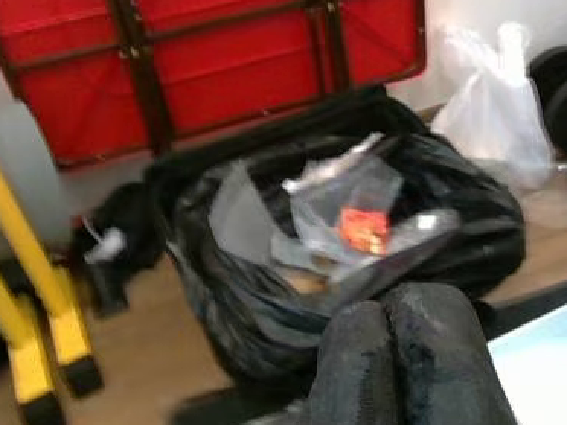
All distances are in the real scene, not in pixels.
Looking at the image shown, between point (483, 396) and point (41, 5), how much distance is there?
3.948ft

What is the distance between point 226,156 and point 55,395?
1.526ft

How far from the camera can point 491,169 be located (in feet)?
4.17

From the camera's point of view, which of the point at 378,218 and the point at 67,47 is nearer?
the point at 378,218

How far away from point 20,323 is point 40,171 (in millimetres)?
261

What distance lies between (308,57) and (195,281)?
63.9 cm

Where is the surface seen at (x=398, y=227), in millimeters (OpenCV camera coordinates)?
(176, 22, 938)

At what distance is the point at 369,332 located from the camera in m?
0.08

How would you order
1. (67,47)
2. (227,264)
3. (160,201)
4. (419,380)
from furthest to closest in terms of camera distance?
1. (67,47)
2. (160,201)
3. (227,264)
4. (419,380)

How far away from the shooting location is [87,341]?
1114 mm

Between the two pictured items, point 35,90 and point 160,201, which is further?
point 35,90

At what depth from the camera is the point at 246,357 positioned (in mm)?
763

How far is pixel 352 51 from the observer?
1.31 m

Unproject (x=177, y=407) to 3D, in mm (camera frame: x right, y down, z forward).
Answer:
(-164, 306, 1002)

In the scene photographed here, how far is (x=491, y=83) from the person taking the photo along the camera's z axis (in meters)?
1.25

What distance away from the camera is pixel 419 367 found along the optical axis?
73mm

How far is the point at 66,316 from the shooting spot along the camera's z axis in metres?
1.16

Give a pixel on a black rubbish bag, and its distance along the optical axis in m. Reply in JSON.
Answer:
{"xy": [319, 230], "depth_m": 0.968}
